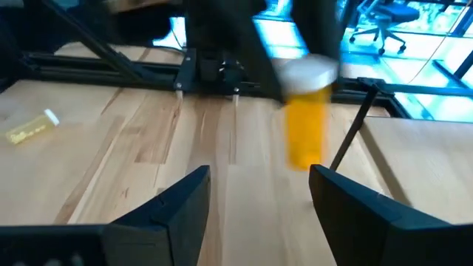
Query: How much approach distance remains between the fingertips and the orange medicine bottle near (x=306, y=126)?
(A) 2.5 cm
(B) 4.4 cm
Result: A
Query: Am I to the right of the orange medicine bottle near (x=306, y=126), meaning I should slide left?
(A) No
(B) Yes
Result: A
